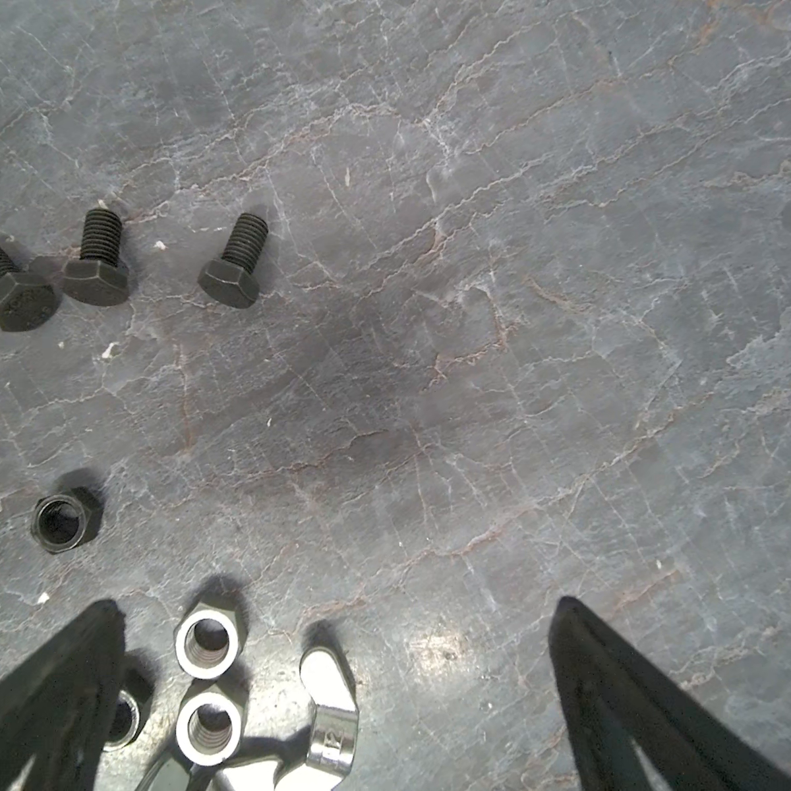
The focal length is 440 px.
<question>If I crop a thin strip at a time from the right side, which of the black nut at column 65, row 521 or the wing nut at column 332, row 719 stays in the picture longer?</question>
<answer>The black nut</answer>
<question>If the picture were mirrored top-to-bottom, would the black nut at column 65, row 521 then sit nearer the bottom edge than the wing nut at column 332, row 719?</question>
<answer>Yes</answer>
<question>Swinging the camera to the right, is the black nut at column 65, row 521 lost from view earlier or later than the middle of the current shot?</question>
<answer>Earlier</answer>
